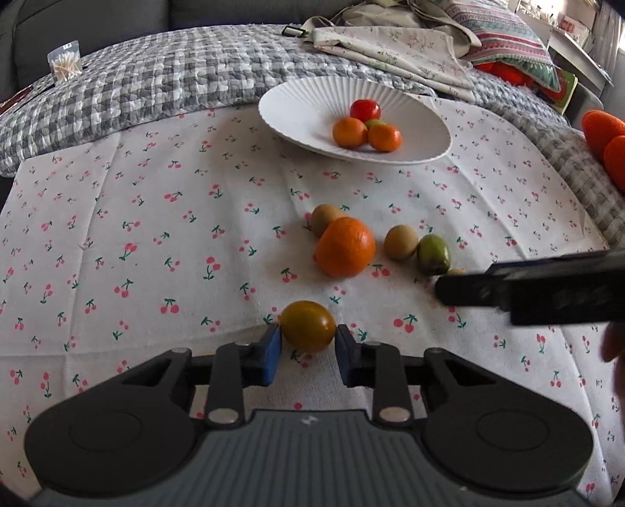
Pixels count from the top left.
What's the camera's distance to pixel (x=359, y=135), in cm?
Roughly 27.6 cm.
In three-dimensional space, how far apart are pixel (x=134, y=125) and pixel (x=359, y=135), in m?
It's about 0.289 m.
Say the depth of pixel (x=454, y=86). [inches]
It's about 16.1 in away.
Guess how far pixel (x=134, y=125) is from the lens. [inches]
Maybe 12.1 in.
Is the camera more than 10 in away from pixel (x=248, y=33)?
yes
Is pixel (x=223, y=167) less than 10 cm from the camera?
no
